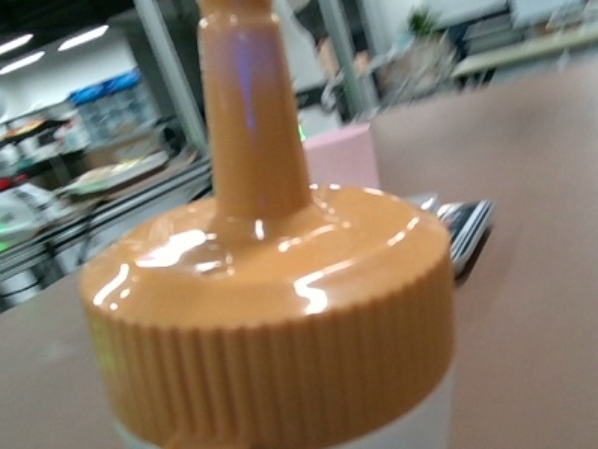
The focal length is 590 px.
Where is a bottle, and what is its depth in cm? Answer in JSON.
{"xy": [292, 403], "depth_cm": 7.4}
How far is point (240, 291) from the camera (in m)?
0.074
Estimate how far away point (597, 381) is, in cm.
30.2
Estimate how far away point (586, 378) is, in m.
0.307
